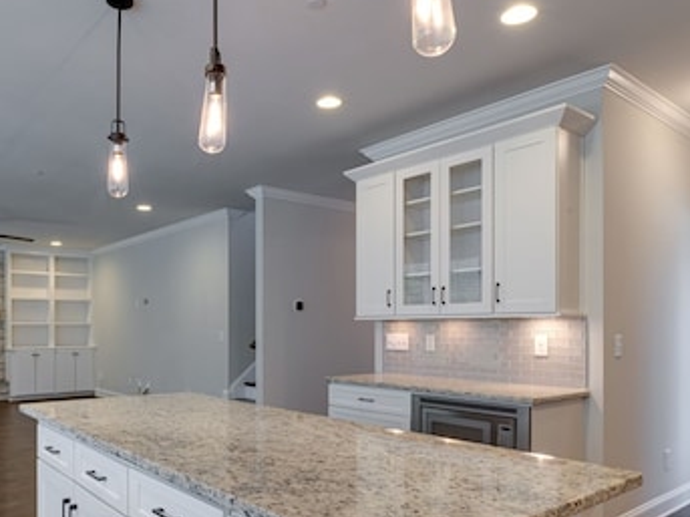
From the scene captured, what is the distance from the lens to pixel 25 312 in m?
9.39

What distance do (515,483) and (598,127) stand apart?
9.05 ft

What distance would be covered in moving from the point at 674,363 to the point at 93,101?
4102mm

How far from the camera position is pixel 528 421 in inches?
121

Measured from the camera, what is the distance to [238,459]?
59.9 inches

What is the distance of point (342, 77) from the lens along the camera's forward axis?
11.3 feet

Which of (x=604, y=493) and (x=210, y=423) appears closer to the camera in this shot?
(x=604, y=493)

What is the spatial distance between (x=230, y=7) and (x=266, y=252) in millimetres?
3255

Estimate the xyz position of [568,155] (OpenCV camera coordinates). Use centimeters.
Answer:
(121, -55, 359)

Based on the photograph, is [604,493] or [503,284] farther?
[503,284]

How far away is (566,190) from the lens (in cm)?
355

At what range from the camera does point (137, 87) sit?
3.42m

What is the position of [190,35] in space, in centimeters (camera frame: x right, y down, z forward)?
(-76, -106, 287)

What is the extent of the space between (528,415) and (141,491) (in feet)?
7.02

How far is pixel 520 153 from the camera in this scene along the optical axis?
3.65m

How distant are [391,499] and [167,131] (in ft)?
11.7

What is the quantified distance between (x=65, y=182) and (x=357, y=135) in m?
2.93

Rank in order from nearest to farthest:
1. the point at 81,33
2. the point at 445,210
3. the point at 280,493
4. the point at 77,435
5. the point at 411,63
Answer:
1. the point at 280,493
2. the point at 77,435
3. the point at 81,33
4. the point at 411,63
5. the point at 445,210

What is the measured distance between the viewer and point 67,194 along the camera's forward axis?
19.4 feet

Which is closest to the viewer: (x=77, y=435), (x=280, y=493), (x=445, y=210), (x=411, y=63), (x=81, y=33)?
(x=280, y=493)

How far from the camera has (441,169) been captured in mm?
4006

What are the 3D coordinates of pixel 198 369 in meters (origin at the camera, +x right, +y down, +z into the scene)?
(-1.88, 1.41, 7.20)

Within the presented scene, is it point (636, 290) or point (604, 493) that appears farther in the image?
point (636, 290)
